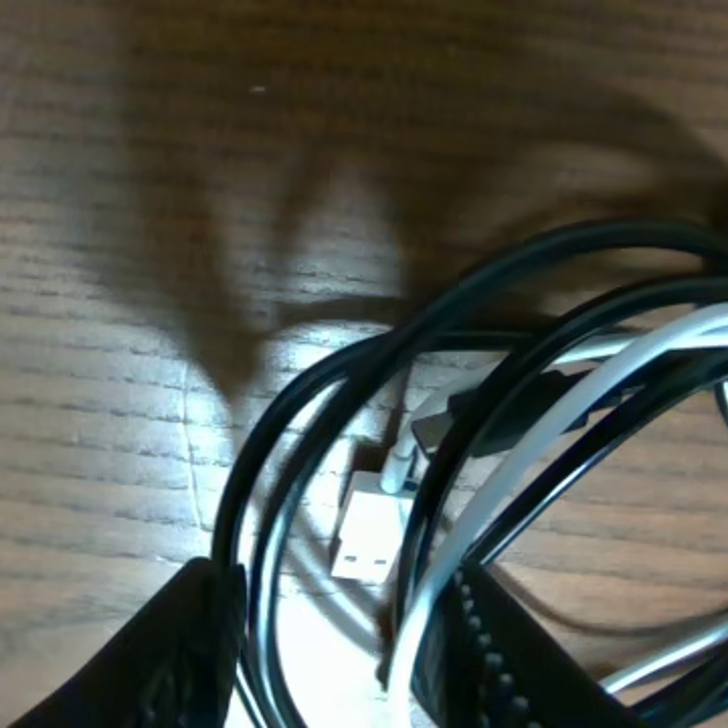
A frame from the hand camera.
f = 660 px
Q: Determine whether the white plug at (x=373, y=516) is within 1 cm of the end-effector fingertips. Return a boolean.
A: false
